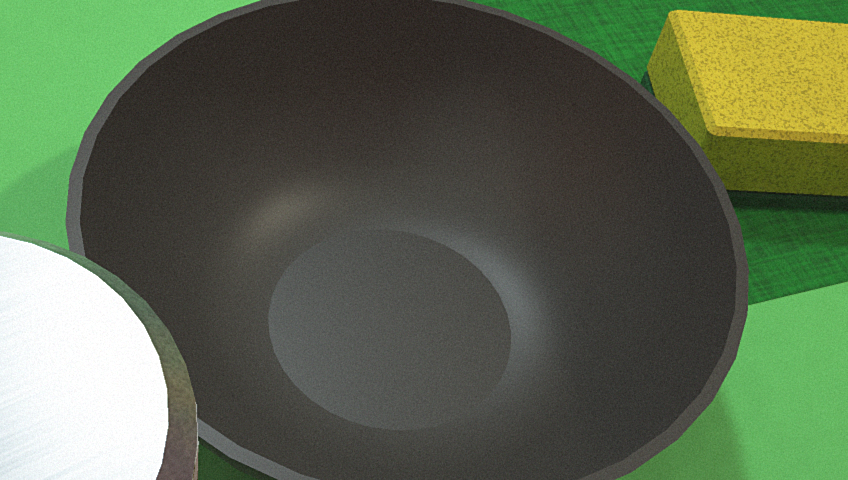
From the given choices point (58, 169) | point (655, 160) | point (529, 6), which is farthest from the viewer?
point (529, 6)

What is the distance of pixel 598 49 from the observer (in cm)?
39.7

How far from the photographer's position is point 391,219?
1.062ft

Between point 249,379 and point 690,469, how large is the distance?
0.381 feet

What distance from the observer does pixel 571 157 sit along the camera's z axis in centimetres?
31.8

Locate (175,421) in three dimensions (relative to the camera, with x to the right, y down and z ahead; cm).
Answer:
(-3.4, 2.5, 15.4)

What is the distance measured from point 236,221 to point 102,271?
0.445ft

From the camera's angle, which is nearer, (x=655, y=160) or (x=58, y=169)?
(x=655, y=160)

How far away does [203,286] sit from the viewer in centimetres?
29.0

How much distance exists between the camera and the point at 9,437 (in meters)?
0.15

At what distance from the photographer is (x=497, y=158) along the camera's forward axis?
0.33 metres

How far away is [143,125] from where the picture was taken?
280 millimetres

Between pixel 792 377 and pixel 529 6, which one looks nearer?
pixel 792 377

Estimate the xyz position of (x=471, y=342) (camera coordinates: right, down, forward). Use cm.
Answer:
(1.3, 2.8, 30.1)

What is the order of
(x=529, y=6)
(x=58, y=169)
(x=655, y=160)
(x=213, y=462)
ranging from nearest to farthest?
(x=213, y=462) < (x=655, y=160) < (x=58, y=169) < (x=529, y=6)

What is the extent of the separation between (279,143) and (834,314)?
17.2 cm

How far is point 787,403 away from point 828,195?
82 millimetres

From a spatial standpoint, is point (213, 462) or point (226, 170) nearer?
point (213, 462)

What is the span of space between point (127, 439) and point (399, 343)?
0.15 m

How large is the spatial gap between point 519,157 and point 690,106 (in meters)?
0.06

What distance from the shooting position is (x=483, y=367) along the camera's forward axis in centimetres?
29.6

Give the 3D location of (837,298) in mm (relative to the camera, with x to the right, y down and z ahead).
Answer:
(125, 18, 339)

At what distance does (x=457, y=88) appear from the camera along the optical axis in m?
0.33
